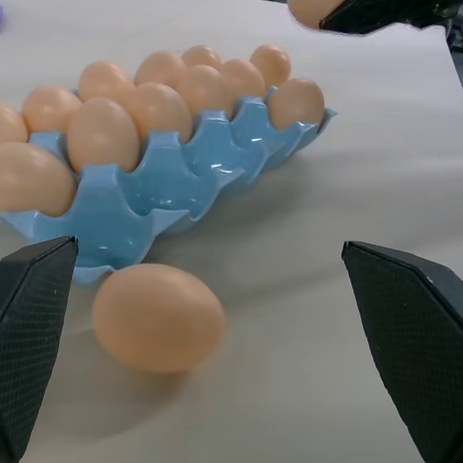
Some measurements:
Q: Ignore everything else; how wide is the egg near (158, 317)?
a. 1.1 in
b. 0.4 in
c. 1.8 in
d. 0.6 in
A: c
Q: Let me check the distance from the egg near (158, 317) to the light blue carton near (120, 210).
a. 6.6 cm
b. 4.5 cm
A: a
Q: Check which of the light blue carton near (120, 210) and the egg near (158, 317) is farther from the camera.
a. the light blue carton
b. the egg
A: a
